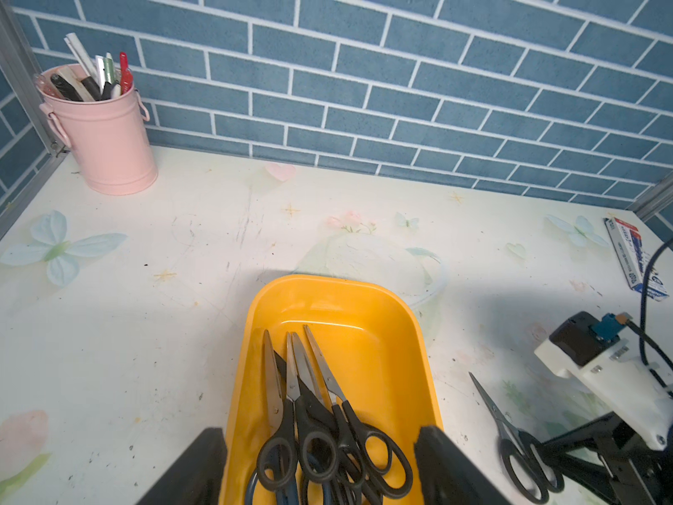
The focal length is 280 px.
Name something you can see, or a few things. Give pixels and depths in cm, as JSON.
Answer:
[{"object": "pink pen cup", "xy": [107, 140], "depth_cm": 33.9}, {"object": "yellow storage box", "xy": [340, 305], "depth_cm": 31.4}]

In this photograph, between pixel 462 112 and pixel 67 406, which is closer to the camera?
pixel 67 406

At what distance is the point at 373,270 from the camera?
15.73 inches

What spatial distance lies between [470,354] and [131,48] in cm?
60.6

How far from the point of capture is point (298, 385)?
0.260 m

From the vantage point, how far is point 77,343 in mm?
256

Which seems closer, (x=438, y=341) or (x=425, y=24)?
(x=438, y=341)

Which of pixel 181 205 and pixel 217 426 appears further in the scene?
pixel 181 205

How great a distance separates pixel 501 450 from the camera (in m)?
0.284

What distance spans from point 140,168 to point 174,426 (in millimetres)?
324

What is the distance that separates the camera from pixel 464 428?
29.3cm

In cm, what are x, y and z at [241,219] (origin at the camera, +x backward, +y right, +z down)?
(-40.4, -14.0, -4.3)

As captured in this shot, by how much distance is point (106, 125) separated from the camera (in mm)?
329

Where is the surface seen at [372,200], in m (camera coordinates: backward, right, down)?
(-0.500, 0.060, -0.082)

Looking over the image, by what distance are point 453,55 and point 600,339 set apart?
410 mm

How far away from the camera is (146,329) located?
0.279 meters

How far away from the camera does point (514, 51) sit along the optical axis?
18.22 inches

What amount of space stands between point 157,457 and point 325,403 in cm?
14.9
